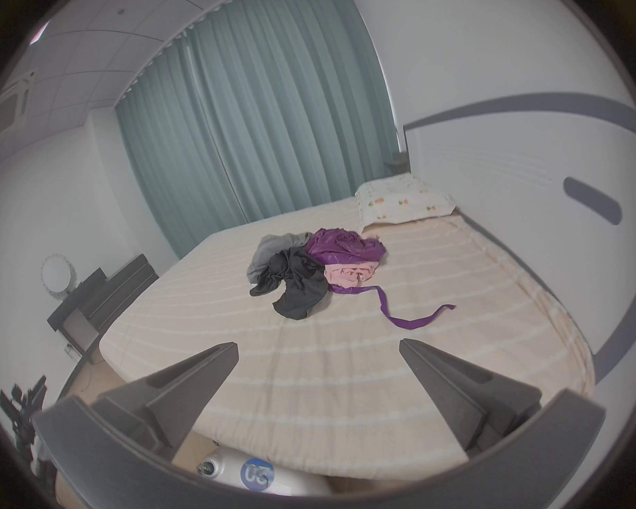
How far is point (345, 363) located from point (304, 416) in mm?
129

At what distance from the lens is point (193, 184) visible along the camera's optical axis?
1762mm

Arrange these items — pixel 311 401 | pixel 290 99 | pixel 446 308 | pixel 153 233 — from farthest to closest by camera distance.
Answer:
1. pixel 153 233
2. pixel 290 99
3. pixel 446 308
4. pixel 311 401

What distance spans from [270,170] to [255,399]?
5.788ft

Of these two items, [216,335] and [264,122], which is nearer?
[216,335]

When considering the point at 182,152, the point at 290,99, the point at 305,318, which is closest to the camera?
the point at 305,318

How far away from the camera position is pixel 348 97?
1.205 meters

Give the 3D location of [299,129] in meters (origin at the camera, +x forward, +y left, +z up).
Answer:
(1.389, 0.158, 1.111)

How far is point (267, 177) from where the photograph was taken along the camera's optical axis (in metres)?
1.654

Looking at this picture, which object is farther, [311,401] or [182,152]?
[182,152]

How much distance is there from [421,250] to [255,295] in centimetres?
59.4

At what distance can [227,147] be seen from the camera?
151.6 cm

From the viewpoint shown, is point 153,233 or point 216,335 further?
point 153,233

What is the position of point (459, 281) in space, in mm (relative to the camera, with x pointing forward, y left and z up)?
(397, -376, -71)

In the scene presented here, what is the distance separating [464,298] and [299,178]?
161.9cm

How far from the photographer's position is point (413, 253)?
554 mm

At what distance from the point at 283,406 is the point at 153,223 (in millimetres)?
3130

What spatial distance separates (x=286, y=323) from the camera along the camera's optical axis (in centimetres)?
46.1

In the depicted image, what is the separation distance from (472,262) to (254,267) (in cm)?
73.9

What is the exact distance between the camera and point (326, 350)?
1.187 feet

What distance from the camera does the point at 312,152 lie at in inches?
58.57

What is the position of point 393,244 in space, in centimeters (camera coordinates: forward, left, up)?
(63.0, -27.9, 3.6)

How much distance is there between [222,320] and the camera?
0.531 m
